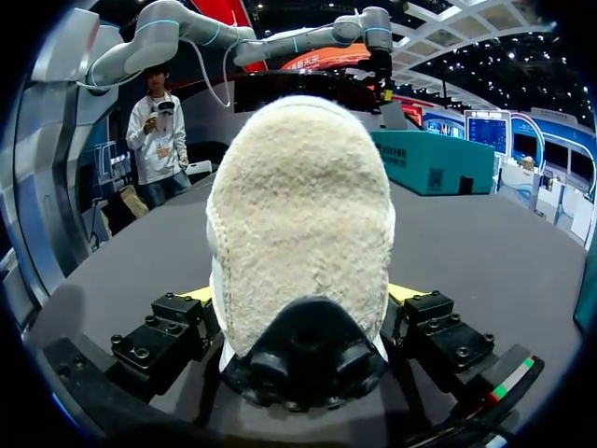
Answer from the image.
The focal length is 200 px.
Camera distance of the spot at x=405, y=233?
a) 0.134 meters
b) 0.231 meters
b
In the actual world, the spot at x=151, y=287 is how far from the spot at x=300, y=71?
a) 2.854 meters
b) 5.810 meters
a
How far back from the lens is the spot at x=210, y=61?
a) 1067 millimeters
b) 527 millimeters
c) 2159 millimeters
c
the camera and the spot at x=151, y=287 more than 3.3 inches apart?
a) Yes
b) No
a
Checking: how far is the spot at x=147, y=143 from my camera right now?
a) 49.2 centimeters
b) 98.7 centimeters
b
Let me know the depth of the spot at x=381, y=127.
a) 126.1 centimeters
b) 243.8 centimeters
b
